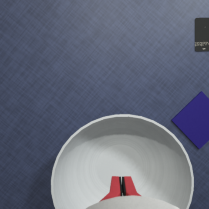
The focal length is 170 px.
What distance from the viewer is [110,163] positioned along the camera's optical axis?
0.907 ft

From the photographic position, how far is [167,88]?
27.3 cm

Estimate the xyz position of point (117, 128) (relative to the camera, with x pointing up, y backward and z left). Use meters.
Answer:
(-0.037, -0.259, -0.020)

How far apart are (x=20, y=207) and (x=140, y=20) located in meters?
0.371

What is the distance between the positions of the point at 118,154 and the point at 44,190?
13.9cm

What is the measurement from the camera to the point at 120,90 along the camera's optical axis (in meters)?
0.274

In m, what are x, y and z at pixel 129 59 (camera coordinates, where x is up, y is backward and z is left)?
(0.074, -0.271, -0.041)

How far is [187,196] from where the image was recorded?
0.224m

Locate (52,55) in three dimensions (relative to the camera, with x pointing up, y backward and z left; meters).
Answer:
(0.079, -0.272, 0.085)

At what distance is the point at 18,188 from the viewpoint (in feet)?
0.935

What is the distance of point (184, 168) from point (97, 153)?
0.435 ft

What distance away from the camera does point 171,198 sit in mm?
247

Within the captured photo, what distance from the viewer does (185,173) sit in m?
0.229

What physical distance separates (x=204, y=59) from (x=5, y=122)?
344mm

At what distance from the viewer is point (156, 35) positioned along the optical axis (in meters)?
0.268

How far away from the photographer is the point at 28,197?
0.285 meters
